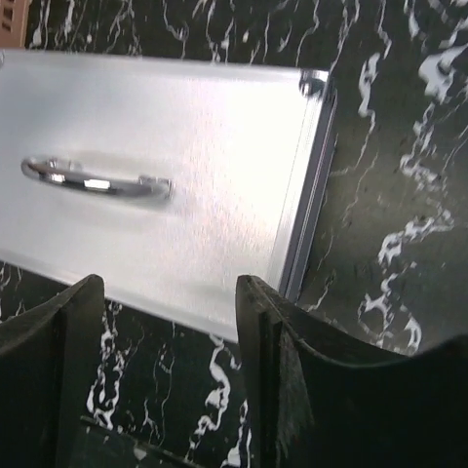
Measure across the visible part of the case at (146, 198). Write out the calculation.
Actual span ~ 15.5 cm
Endpoints: (130, 305), (168, 59)
Apparent span = sqrt((168 - 130)**2 + (305 - 59)**2) = 249 px
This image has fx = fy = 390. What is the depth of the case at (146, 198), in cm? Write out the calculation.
Distance from the camera = focal length * actual span / apparent span = 390 * 15.5 / 249 = 24.3 cm
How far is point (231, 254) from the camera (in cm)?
22.0
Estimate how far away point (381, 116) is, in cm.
33.3
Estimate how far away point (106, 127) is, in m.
0.250
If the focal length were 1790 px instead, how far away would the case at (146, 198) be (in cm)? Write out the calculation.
Distance from the camera = focal length * actual span / apparent span = 1790 * 15.5 / 249 = 111.4 cm
